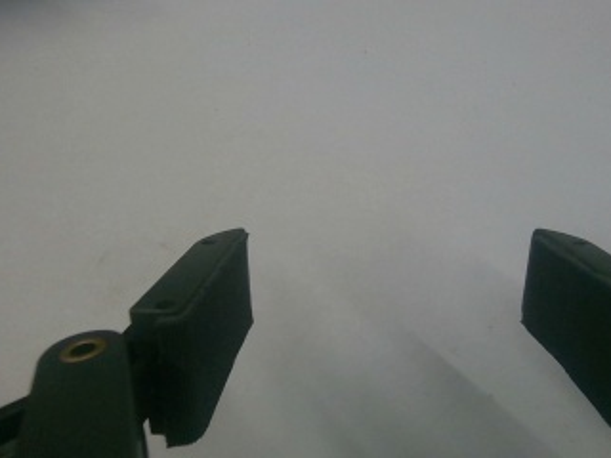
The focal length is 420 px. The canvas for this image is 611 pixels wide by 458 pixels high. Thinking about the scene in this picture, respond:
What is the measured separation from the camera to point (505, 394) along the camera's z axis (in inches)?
4.42

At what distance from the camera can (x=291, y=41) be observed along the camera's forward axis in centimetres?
26.1

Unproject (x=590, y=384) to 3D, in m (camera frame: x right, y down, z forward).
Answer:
(0.053, 0.029, 0.073)

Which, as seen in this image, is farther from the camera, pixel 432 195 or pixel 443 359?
pixel 432 195

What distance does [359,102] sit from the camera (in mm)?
211

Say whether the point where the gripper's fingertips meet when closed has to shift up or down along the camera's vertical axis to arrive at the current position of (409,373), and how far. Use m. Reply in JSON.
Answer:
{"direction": "down", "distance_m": 0.036}

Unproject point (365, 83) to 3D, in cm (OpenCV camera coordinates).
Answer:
(3.3, -7.9, 22.2)

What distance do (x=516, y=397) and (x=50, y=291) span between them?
0.159 meters

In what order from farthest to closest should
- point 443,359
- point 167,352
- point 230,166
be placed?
point 230,166 → point 443,359 → point 167,352

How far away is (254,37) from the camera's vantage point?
10.60 inches

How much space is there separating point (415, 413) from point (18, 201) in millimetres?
185

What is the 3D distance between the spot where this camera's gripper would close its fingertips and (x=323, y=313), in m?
0.035

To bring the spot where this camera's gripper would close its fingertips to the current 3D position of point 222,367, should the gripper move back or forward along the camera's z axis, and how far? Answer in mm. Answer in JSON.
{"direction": "back", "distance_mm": 29}

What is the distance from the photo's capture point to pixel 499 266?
0.139 meters

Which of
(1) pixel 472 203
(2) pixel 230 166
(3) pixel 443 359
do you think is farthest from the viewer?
(2) pixel 230 166

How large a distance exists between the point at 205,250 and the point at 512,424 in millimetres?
92

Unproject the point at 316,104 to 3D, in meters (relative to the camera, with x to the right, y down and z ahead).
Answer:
(0.006, -0.064, 0.214)

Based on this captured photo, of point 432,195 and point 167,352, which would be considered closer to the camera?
point 167,352

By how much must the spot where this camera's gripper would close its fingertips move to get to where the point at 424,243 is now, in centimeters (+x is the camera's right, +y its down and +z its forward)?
(2.5, -0.1, 3.8)

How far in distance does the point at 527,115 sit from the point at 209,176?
0.498 ft

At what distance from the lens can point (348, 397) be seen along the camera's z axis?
118 mm

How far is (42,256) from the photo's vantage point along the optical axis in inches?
6.64

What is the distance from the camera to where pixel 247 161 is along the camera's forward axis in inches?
7.51

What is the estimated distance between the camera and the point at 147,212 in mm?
177

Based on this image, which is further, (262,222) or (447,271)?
(262,222)

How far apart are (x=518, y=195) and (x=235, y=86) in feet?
0.517

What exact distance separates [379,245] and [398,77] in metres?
0.116
